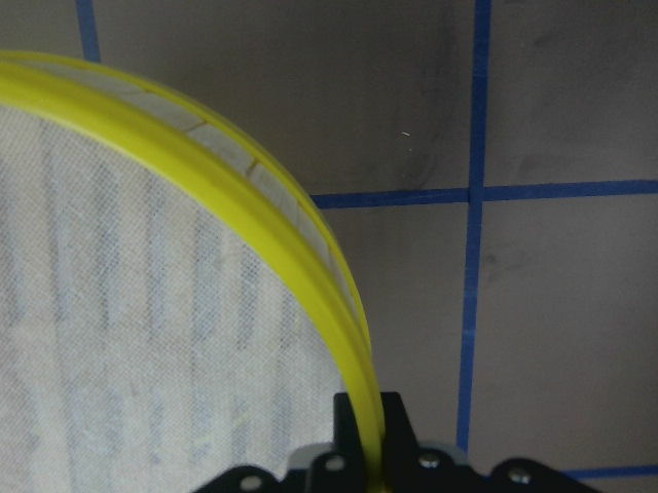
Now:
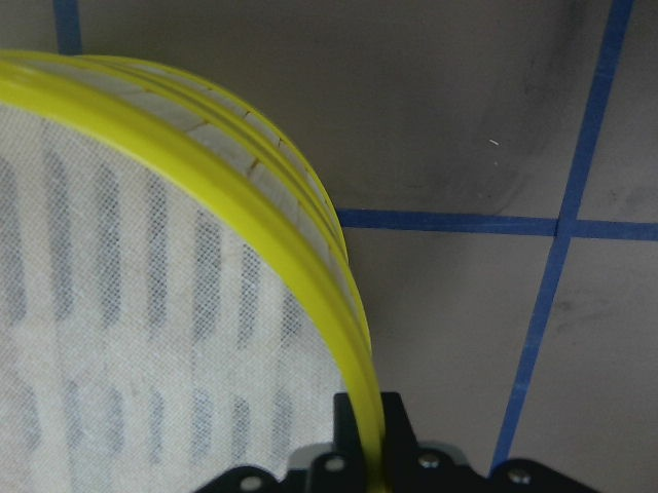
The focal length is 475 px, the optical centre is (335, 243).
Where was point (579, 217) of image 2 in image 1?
[485, 184]
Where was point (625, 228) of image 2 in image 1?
[525, 190]
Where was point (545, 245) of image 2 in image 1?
[463, 210]
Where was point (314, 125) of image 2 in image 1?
[270, 135]
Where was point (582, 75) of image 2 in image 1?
[463, 77]
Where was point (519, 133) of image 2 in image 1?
[424, 124]
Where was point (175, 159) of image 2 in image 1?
moved
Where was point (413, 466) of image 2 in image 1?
on the gripper
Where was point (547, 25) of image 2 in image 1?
[429, 44]
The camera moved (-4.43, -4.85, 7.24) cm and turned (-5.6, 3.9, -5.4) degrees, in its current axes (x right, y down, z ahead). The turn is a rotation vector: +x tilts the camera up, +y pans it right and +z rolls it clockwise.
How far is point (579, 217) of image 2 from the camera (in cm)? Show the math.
Same point in image 1: (485, 184)
Lens distortion: small
With the camera's turn undone = (485, 184) rotated by (5.6, -3.9, 5.4) degrees = (459, 151)
Shift in x = 459 - 579 = -120 px
Pixels from centre = 459 - 335 = 124 px
Depth = (focal length × move right - pixels from centre × move ahead) / shift = (475 × (-4.43) - 124 × 7.24) / (-120) = (-2104.25 - 897.76) / (-120) = -3002.01 / (-120) = 25.0 cm
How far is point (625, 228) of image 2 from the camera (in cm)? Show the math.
Same point in image 1: (525, 190)
Lens distortion: small
With the camera's turn undone = (525, 190) rotated by (5.6, -3.9, 5.4) degrees = (497, 161)
Shift in x = 497 - 625 = -128 px
Pixels from centre = 497 - 335 = 162 px
Depth = (focal length × move right - pixels from centre × move ahead) / shift = (475 × (-4.43) - 162 × 7.24) / (-128) = (-2104.25 - 1172.88) / (-128) = -3277.13 / (-128) = 25.6 cm
